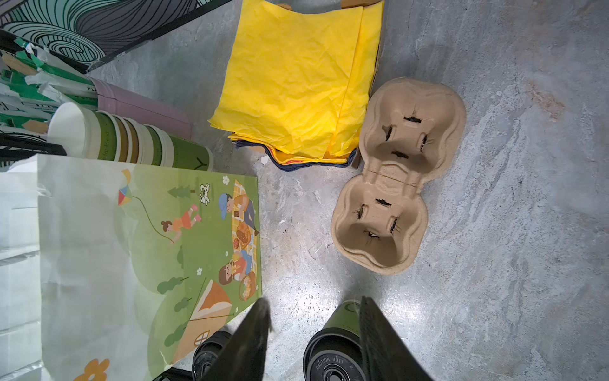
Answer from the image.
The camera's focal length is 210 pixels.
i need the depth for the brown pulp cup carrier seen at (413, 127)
283 mm.
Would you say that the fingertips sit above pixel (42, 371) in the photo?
Yes.
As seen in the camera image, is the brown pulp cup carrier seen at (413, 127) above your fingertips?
Yes.
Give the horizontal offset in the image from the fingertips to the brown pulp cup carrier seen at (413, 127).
Right 134 mm.
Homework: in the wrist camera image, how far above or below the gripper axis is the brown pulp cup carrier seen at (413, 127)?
Up 28 mm.
